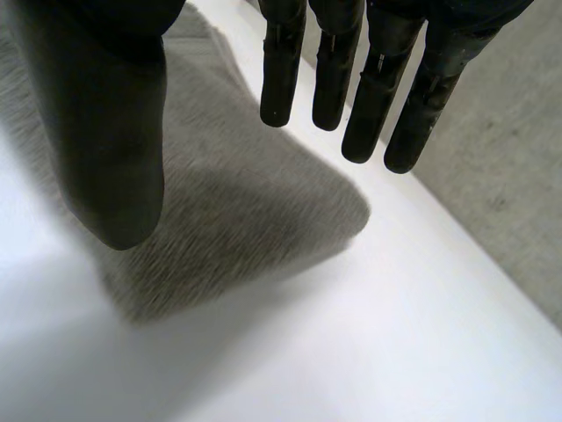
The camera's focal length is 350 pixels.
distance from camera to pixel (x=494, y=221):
24 inches
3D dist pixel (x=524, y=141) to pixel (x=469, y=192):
5 inches
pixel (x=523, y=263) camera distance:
23 inches
